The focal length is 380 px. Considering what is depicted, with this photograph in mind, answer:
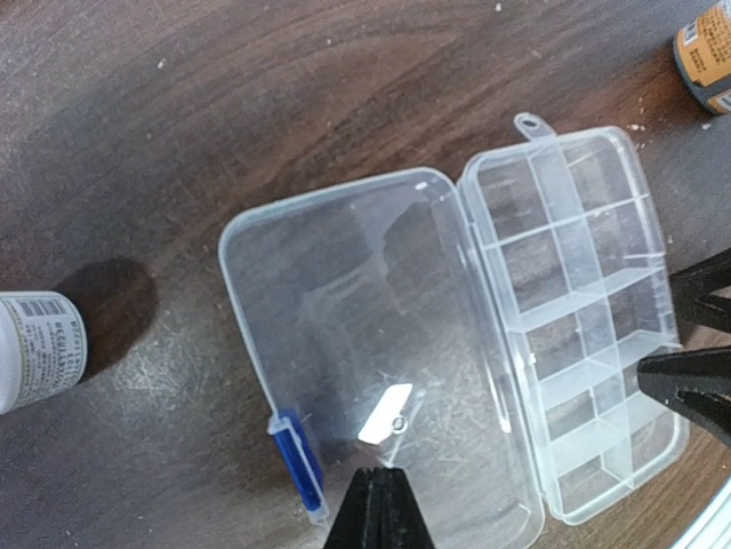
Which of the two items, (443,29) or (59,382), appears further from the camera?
(443,29)

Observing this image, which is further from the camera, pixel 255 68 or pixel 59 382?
pixel 255 68

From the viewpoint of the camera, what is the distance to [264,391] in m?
0.111

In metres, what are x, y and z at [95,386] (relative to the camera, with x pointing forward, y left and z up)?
(0.104, 0.095, -0.034)

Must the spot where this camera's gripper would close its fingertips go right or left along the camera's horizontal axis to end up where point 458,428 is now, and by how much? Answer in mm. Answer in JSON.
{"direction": "right", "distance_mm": 26}

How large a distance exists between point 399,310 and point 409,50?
0.293 feet

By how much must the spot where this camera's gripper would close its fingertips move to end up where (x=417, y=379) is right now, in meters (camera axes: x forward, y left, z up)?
(0.022, -0.012, 0.025)

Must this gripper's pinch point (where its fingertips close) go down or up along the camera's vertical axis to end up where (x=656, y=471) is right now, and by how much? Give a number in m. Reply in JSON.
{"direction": "down", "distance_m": 0.030}

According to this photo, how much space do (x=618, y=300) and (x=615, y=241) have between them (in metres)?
0.022

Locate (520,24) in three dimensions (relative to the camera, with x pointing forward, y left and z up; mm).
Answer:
(122, -58, 105)

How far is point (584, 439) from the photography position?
4.66 inches

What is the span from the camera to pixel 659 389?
0.101 metres

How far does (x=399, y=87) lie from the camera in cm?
11.6

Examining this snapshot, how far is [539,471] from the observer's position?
0.379ft

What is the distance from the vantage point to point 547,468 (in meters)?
0.113

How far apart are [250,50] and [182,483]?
0.149 metres

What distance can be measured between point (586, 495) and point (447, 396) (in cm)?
7.7

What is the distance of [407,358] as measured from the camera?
115mm

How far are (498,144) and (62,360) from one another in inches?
6.13

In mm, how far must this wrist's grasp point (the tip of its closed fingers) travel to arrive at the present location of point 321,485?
26

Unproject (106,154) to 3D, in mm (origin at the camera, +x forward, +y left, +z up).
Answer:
(104, 92, 45)

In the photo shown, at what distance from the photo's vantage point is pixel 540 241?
0.119m

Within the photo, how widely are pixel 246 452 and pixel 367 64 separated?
13.3 centimetres

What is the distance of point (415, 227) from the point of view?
0.380 feet
